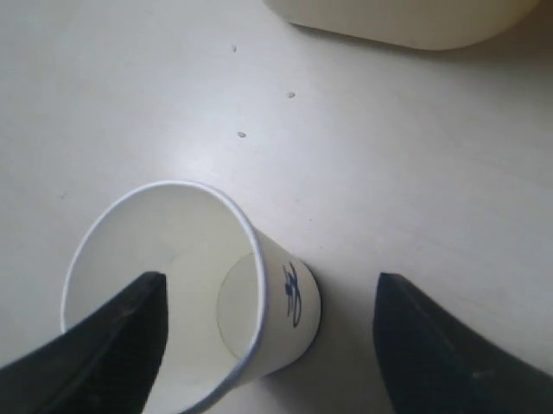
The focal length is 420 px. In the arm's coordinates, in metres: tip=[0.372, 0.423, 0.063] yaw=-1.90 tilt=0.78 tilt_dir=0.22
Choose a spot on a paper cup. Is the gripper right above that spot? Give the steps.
Paper cup: pixel (186, 290)
Going straight down, the gripper lands at: (273, 301)
Gap right in the picture ≈ -0.068 m
Gap up in the picture ≈ 0.007 m
Picture right, in the arm's axes = (cos(yaw), sin(yaw)) = (cos(-1.90), sin(-1.90)) = (-0.323, -0.946)
Picture up, in the arm's axes = (-sin(yaw), cos(yaw)) = (0.946, -0.323)
Move = gap right · picture right + gap up · picture up = -0.068 · (-0.323, -0.946) + 0.007 · (0.946, -0.323) = (0.029, 0.062) m
Goal = tip + move = (0.372, 0.423) + (0.029, 0.062) = (0.401, 0.485) m
Distance to move = √(0.029² + 0.062²) = 0.068 m
Lined up (within 0.02 m)? 0.068 ≥ 0.02, so no
